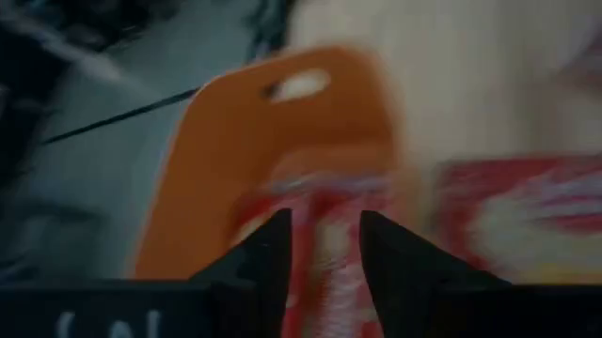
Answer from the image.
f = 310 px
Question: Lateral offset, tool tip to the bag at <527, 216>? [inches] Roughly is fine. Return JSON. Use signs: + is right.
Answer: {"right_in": 5}

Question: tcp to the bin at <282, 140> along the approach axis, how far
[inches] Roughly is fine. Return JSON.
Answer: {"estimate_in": 7}

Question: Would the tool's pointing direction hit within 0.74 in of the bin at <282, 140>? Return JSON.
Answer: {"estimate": false}

